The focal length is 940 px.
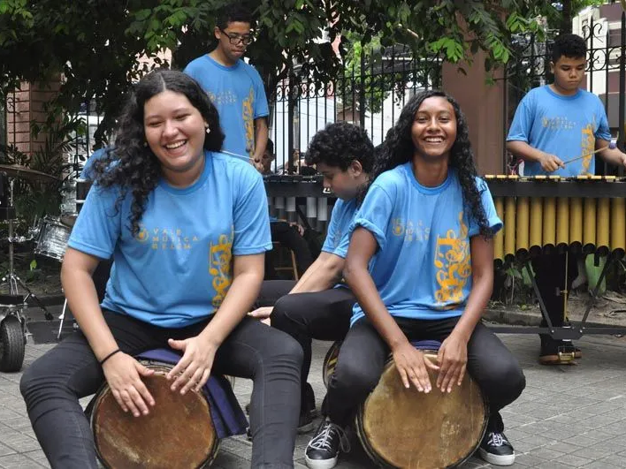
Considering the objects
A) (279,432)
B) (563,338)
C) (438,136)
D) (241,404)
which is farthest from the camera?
(563,338)

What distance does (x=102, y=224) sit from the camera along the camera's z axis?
355cm

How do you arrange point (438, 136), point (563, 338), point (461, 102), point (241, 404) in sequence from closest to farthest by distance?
point (438, 136) → point (241, 404) → point (563, 338) → point (461, 102)

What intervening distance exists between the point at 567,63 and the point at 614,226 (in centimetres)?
116

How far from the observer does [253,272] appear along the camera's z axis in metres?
3.63

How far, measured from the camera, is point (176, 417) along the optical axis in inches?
135

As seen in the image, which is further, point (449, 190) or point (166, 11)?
point (166, 11)

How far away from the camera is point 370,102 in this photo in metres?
9.06

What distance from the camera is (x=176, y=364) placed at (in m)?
3.41

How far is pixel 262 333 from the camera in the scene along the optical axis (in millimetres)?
3550

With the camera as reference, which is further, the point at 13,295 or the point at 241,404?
the point at 13,295

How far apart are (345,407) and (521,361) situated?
301 cm

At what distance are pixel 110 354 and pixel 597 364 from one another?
4123mm

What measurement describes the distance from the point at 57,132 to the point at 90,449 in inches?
311

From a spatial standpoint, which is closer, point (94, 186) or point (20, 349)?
point (94, 186)

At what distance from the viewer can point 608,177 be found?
5.48 meters

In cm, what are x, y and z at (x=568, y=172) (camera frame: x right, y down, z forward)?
(165, -40, 605)

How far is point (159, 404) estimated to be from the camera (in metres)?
3.40

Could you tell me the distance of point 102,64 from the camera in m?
9.16

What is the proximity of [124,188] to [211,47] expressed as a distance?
4911 millimetres

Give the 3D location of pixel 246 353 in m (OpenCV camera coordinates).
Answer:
(-0.25, 0.44, 3.48)

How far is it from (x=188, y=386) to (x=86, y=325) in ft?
1.44

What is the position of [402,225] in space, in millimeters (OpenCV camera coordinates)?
(382, -38, 3980)
